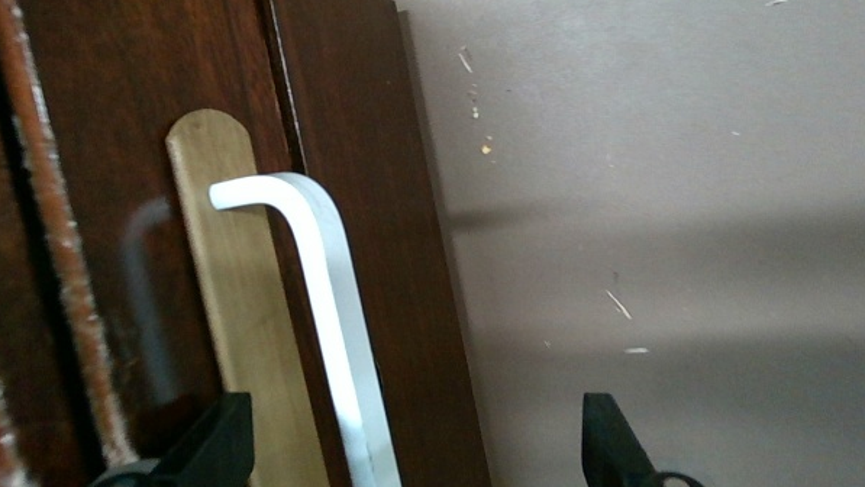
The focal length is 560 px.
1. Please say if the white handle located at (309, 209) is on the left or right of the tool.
For the white handle located at (309, 209), it's left.
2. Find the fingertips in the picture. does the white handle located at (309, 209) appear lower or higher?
In the picture, the white handle located at (309, 209) appears higher than the fingertips.
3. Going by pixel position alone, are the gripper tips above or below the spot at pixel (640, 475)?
The gripper tips appear above the spot at pixel (640, 475) in the 2D image.
